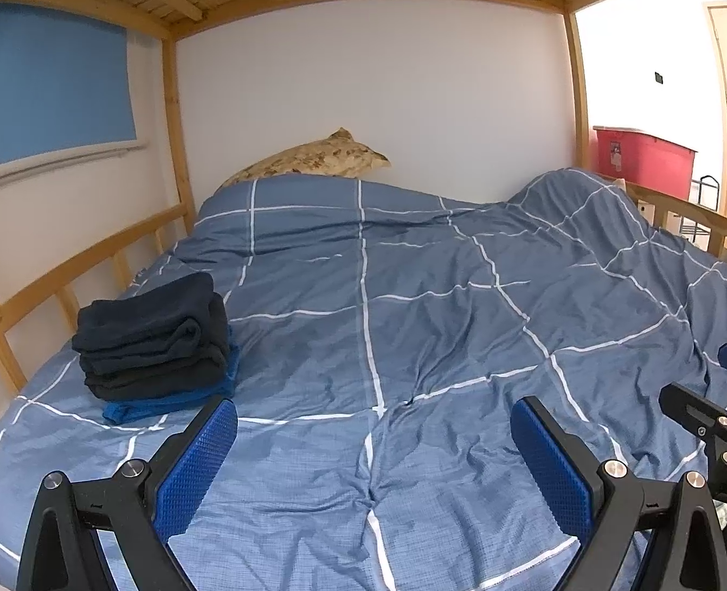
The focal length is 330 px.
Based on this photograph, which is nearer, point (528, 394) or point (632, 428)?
point (632, 428)

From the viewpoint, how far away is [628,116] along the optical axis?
111.8cm

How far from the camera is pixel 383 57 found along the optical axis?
44.88 inches

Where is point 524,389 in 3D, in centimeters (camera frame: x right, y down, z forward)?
(22.2, 12.9, 41.0)

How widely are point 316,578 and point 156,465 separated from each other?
0.24 metres

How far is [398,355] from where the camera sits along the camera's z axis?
53.1 cm

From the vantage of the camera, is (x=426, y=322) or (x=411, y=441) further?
(x=426, y=322)

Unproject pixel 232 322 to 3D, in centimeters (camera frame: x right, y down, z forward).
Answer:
(-26.4, 5.3, 63.4)

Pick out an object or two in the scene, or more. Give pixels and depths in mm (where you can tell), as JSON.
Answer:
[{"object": "blue checked duvet", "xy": [431, 315], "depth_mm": 622}, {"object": "patterned pillow", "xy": [317, 160], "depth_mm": 1025}, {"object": "red bin", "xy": [648, 157]}, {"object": "folded blue garment", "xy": [171, 401], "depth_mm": 422}]

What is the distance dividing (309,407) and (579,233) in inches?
36.72

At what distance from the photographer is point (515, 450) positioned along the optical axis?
0.32 metres

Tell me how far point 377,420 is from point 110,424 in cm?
42.5

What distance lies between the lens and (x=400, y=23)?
42.08 inches

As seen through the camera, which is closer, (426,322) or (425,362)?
(425,362)

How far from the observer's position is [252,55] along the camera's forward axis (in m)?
1.11

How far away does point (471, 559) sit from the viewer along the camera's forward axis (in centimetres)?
20.4

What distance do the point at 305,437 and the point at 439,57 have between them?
4.790 feet

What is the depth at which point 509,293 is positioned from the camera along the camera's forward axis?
2.180ft
